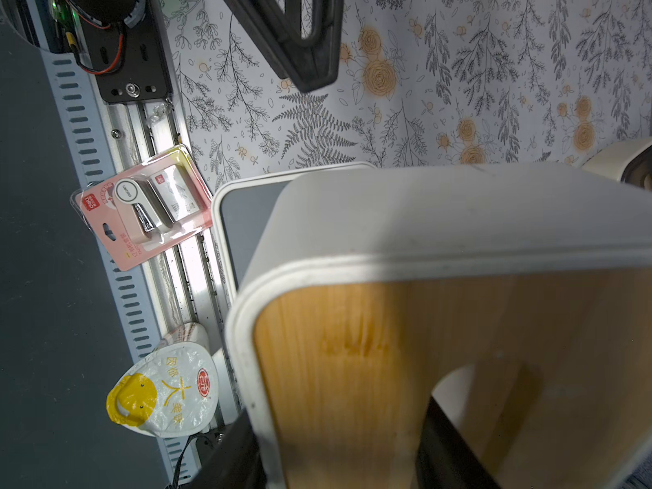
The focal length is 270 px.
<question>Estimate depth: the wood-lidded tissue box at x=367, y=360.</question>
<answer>about 6.3 centimetres</answer>
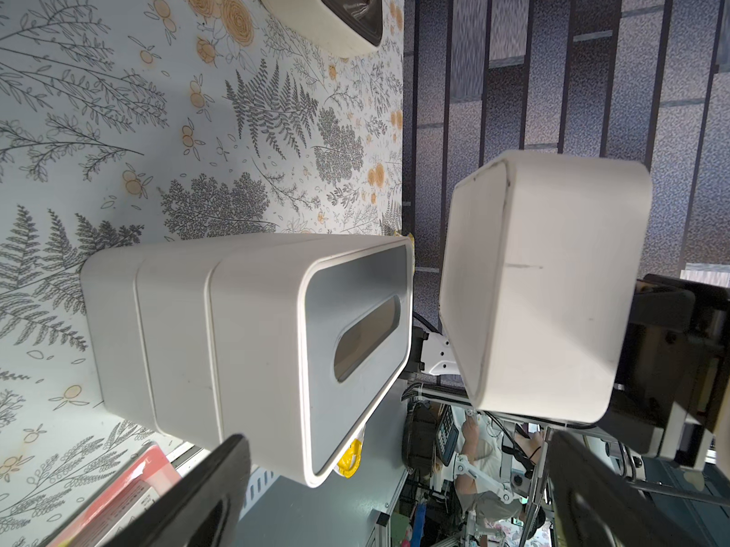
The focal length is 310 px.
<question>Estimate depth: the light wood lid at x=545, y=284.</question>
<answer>about 12.4 centimetres</answer>
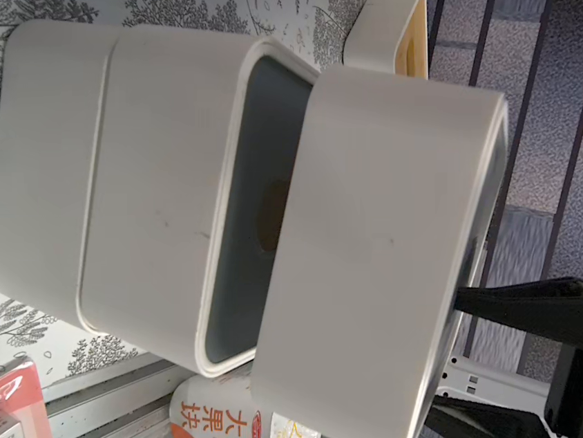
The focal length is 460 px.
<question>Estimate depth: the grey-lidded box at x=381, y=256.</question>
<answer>about 14.4 centimetres</answer>
